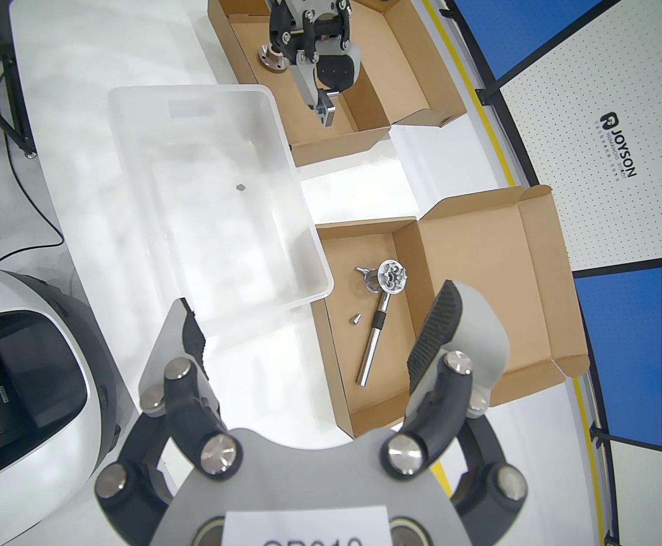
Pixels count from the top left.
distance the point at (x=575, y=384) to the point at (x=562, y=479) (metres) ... 0.58
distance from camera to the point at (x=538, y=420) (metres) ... 1.28
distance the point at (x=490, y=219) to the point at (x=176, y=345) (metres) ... 0.53
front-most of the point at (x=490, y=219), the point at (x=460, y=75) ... point at (x=490, y=219)
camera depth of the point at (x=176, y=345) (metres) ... 0.09
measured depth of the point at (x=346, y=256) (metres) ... 0.45
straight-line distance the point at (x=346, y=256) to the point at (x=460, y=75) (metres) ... 1.81
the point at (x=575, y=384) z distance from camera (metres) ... 1.43
